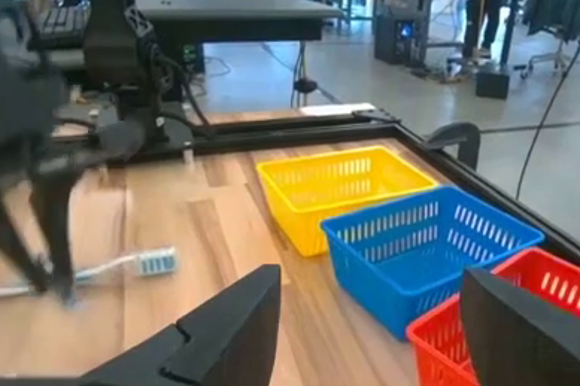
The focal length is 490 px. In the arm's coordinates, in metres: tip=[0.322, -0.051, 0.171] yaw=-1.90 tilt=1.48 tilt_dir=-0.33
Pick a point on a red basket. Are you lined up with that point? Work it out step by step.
Red basket: at (579, 292)
Spot straight below the gripper: below the image
Error right in the image ~ 0.169 m
Error up in the image ~ 0.194 m
Image right, in the arm's axes = (cos(yaw), sin(yaw)) = (cos(-1.90), sin(-1.90)) = (-0.323, -0.946)
Image up, in the arm's axes = (-sin(yaw), cos(yaw)) = (0.946, -0.323)
Move = error right * image right + error up * image up = 0.169 * (-0.323, -0.946) + 0.194 * (0.946, -0.323) = (0.129, -0.223) m
Goal = tip + move = (0.322, -0.051) + (0.129, -0.223) = (0.451, -0.274) m
Distance to move = sqrt(0.129**2 + (-0.223)**2) = 0.258 m
Lined up (within 0.02 m)? 0.258 >= 0.02, so no
